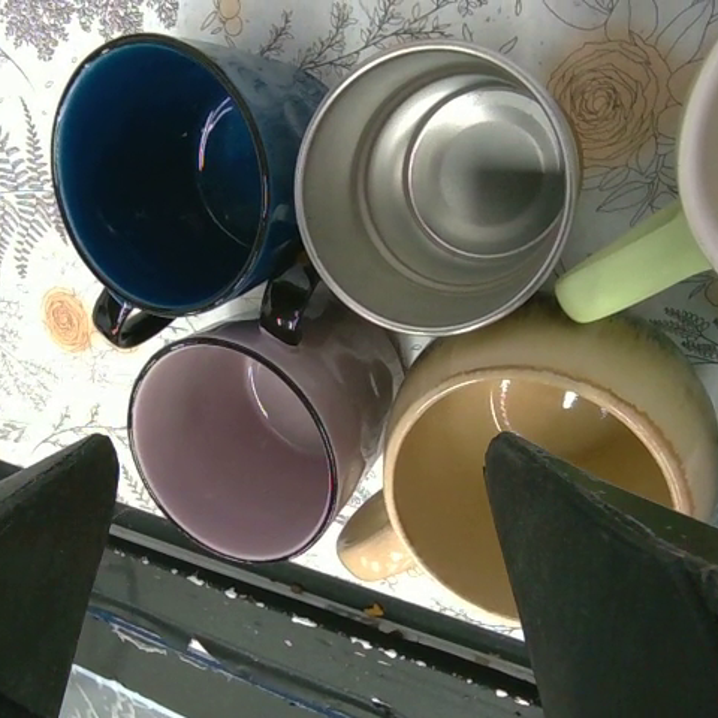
If we only count the gripper's forward direction, how far is the pale green handle located at [652, 258] from the fingertips, in centimeters?

around 3.5cm

If we only count the gripper's forward direction, how far is the mauve mug located at [259, 410] from the fingertips, in centimeters?

around 9.7cm

If we only count the gripper's forward direction, how far is the navy mug located at [184, 112] from the fingertips, in centimeters?

around 16.5cm

Measure the sideways offset of the navy mug located at [184, 112] from the jaws. (Unit: centimeters)

4.8cm to the left

Check whether the end effector's approach axis comes within 3.6cm of the pale green handle located at [652, 258].

no

Please report the left/right offset of the mauve mug located at [259, 410] from the gripper. (Unit: centimeters)

2.0cm to the left

